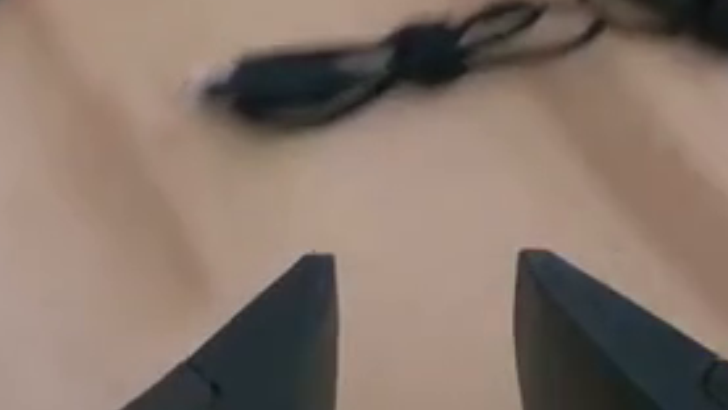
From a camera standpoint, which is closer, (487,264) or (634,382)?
(634,382)

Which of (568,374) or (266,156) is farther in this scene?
(266,156)

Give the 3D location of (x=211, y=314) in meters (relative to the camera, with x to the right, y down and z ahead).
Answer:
(-0.042, 0.030, 0.239)

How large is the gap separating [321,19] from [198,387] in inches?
8.43

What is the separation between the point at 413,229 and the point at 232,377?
18.0 centimetres

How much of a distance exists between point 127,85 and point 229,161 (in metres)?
0.041

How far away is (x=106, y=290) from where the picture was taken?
239 mm

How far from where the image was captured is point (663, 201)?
257mm

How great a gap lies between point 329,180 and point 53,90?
89 millimetres

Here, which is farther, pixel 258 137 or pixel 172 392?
pixel 258 137

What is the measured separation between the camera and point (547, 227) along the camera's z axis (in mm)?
252

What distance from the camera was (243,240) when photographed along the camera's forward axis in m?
0.246

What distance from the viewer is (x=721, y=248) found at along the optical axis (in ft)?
0.830

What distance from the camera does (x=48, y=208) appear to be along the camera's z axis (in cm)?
24.6

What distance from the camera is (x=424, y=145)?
0.258 m

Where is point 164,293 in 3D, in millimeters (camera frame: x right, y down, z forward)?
(-56, 24, 240)

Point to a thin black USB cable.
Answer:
[571, 32]

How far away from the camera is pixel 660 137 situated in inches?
10.37
